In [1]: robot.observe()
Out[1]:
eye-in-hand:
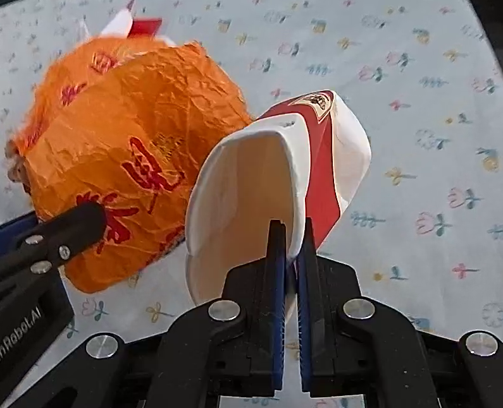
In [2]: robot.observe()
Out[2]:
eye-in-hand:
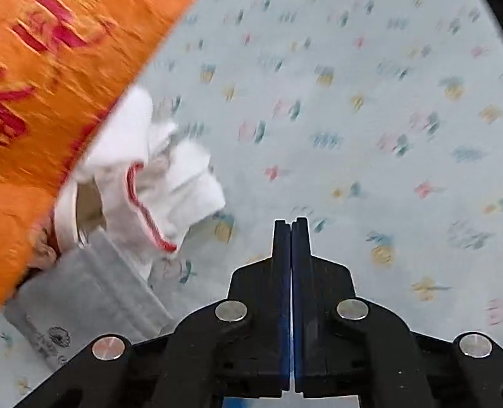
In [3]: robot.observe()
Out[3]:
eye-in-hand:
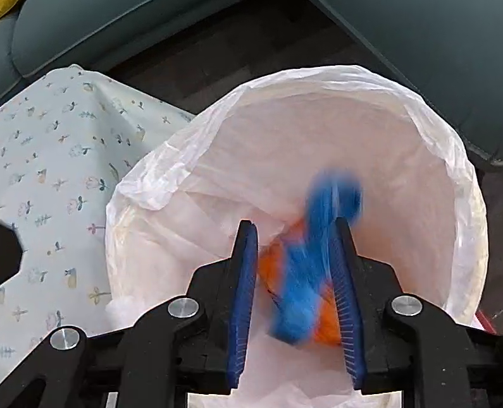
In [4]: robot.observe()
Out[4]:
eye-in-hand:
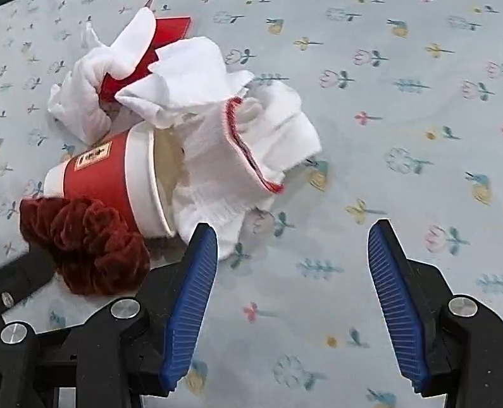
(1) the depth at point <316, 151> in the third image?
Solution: Point <316, 151> in the third image appears at a camera distance of 34 centimeters.
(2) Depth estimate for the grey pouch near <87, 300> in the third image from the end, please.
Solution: The grey pouch near <87, 300> in the third image from the end sits 21 centimeters from the camera.
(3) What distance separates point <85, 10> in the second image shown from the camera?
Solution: The depth of point <85, 10> in the second image shown is 11 centimeters.
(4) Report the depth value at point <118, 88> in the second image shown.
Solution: Relative to the camera, point <118, 88> in the second image shown sits at a depth of 12 centimeters.
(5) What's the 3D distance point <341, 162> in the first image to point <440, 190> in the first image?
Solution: A straight line from point <341, 162> in the first image to point <440, 190> in the first image would be 14 centimeters long.
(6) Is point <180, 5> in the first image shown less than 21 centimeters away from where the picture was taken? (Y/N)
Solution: N.
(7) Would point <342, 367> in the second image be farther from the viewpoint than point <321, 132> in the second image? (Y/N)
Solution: N.
